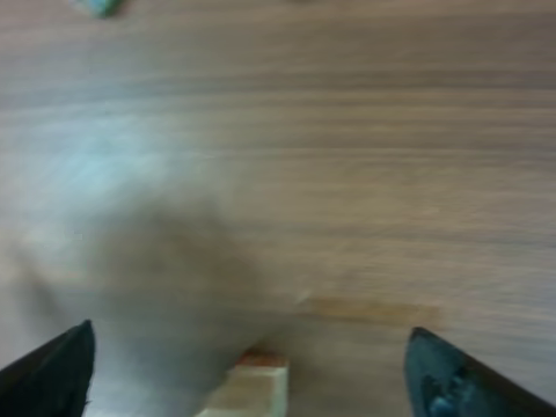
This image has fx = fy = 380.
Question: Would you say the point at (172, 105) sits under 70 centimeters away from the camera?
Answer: yes

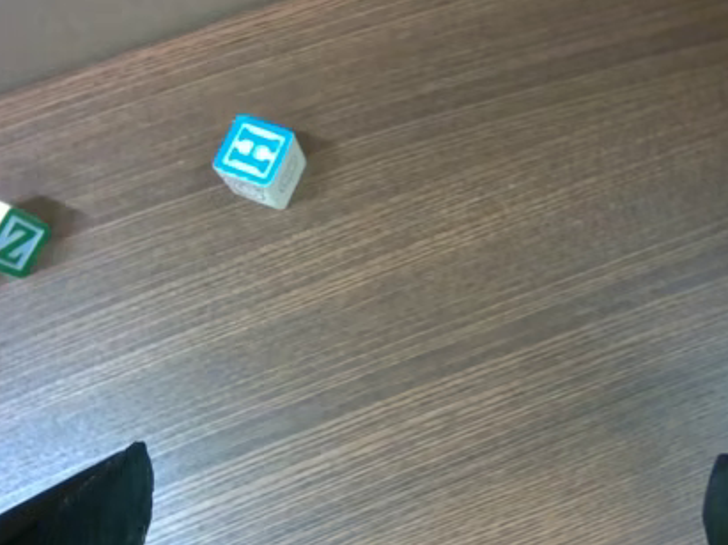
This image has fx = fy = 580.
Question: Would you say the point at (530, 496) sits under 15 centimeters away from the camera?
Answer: no

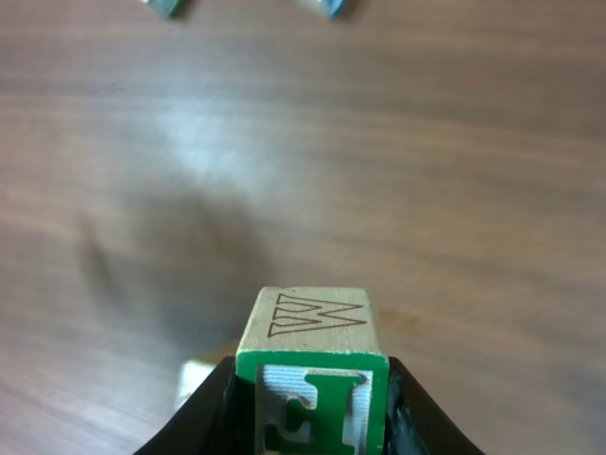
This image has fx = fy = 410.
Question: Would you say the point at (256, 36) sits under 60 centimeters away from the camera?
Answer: yes

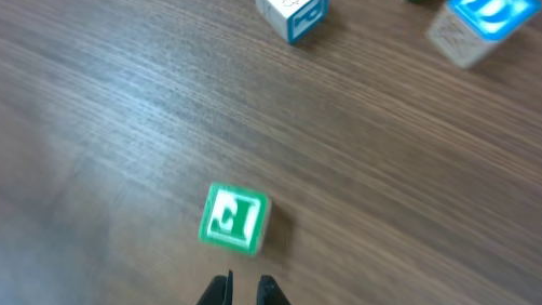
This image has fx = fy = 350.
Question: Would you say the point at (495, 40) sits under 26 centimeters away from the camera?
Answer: yes

